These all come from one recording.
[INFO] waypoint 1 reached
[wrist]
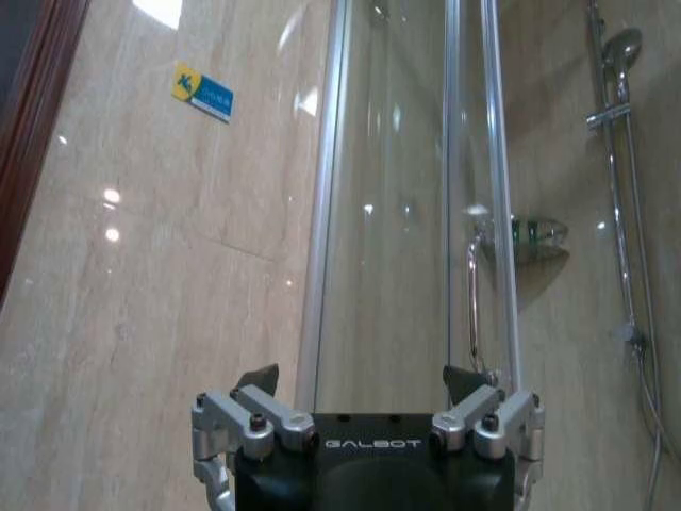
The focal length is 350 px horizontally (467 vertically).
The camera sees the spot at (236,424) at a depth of thirteen centimetres.
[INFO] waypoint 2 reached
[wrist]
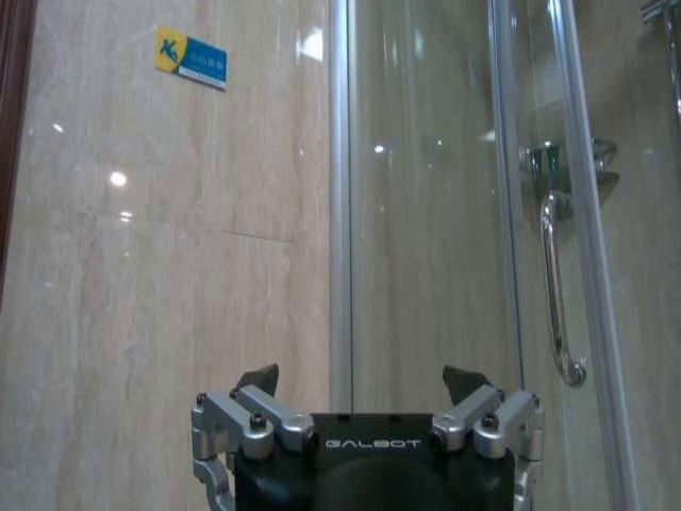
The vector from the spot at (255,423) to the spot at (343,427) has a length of three centimetres.
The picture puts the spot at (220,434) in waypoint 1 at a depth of fourteen centimetres.
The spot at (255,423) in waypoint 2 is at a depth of twelve centimetres.
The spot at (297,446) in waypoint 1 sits twelve centimetres from the camera.
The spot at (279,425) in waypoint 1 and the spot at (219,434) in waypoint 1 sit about three centimetres from each other.
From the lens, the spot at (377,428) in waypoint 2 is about thirteen centimetres away.
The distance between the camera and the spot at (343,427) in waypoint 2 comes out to thirteen centimetres.
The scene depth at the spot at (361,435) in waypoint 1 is thirteen centimetres.
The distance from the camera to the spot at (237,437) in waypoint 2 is thirteen centimetres.
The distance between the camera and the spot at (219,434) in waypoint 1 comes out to fourteen centimetres.
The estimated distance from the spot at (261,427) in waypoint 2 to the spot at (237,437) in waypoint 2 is one centimetre.
